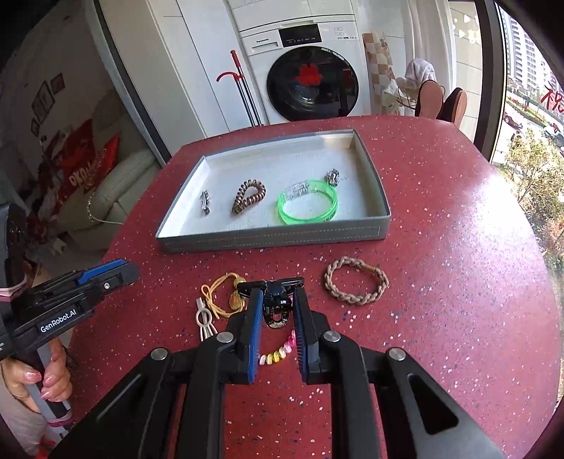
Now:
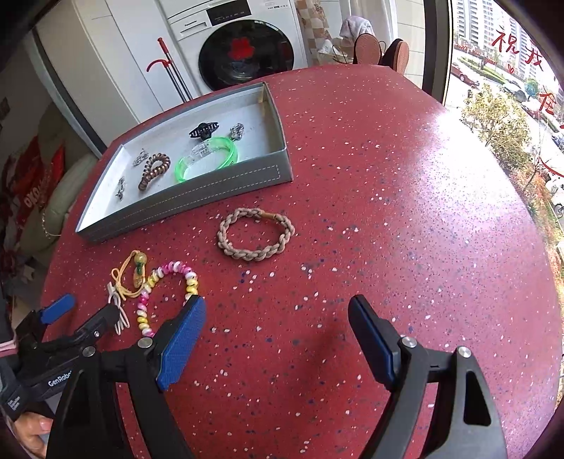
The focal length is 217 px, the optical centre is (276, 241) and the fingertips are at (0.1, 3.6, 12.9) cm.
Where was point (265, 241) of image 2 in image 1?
[364, 289]
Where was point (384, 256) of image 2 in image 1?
[446, 311]
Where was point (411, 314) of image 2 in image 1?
[457, 356]
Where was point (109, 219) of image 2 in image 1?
[202, 236]
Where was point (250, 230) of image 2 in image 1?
[352, 277]
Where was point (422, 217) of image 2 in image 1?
[474, 283]
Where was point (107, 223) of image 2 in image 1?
[198, 239]
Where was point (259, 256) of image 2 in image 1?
[361, 301]
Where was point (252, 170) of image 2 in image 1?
[360, 226]
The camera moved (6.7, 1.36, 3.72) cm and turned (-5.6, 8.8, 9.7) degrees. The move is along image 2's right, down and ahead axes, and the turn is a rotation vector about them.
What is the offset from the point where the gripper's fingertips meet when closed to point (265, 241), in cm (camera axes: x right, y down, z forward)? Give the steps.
In image 1: (364, 289)
Lens distortion: too large to triangulate
Estimated depth ≈ 16.9 cm
Right of the camera = (x - centre x) * depth / focal length = (265 - 276) * 16.9 / 217 = -0.9 cm
Down from the camera = (y - centre y) * depth / focal length = (241 - 241) * 16.9 / 217 = 0.0 cm
From the fingertips = (right, down, depth) - fingertips = (-0.9, 0.0, 16.9) - (0.1, 3.6, 12.9) = (-1.0, -3.6, 4.0) cm
Between the fingers? no
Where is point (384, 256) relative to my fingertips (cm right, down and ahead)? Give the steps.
In image 1: (446, 311)
Lens distortion: too large to triangulate
Estimated depth ≈ 14.1 cm
Right of the camera ≈ 7.7 cm
Down from the camera ≈ 1.1 cm
From the fingertips = (right, down, depth) - fingertips = (7.7, 1.1, 14.1) - (0.1, 3.6, 12.9) = (7.6, -2.5, 1.2) cm
Between the fingers? no
